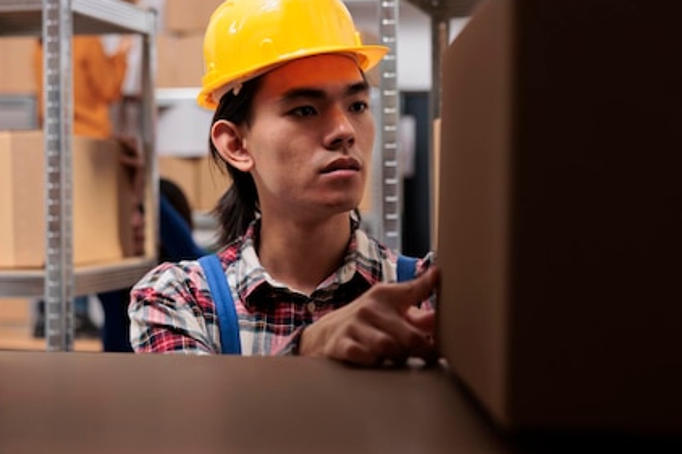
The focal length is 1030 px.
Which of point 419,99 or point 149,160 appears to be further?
point 419,99

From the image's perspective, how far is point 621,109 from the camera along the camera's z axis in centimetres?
47

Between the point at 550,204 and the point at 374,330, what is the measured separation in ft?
0.97

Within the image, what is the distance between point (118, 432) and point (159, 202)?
2562 mm

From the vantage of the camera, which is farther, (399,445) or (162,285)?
(162,285)

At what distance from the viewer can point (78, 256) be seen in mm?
2662

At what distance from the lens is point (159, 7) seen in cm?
528

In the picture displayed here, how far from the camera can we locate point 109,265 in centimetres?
274

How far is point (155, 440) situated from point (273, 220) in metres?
1.25

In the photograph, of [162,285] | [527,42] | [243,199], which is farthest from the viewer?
[243,199]

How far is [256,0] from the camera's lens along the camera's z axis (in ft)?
5.96

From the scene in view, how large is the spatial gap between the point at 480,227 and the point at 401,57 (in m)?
4.84

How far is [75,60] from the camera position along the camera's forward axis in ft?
12.0

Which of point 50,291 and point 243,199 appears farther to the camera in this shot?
point 50,291

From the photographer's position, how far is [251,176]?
6.46ft

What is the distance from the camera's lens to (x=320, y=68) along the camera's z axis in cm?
173

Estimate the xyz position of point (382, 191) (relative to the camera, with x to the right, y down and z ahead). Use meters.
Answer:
(0.09, -0.07, 2.17)

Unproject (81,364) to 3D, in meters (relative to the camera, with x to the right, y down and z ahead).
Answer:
(-0.18, 0.09, 0.72)

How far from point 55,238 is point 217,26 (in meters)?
0.89

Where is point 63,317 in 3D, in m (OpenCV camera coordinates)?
(-0.65, 0.21, 2.48)

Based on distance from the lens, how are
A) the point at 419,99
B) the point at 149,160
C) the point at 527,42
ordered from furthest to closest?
1. the point at 419,99
2. the point at 149,160
3. the point at 527,42

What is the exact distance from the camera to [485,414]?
0.55 metres

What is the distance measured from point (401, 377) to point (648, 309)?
0.24m
